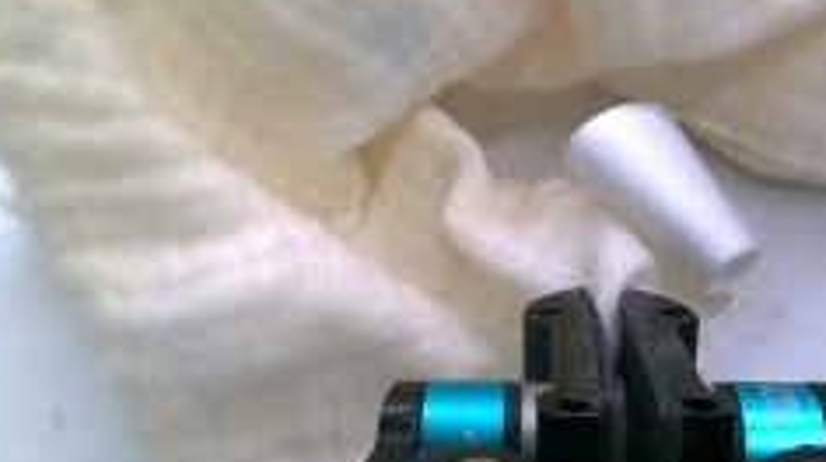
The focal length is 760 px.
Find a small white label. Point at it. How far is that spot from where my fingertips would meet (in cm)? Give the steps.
Where the fingertips would meet: at (593, 368), depth ≈ 11.4 cm
Small white label: at (656, 208), depth ≈ 14.3 cm
Forward = object depth − fingertip depth = 14.3 − 11.4 = 2.9 cm
Right of the fingertips ≈ 1.4 cm
Down from the fingertips ≈ -2.8 cm
Straight-line distance = √(forward² + right² + down²) = √(2.9² + 1.4² + (-2.8)²) = 4.3 cm
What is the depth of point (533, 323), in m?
0.100
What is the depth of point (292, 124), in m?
0.136
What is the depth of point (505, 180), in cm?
16.9
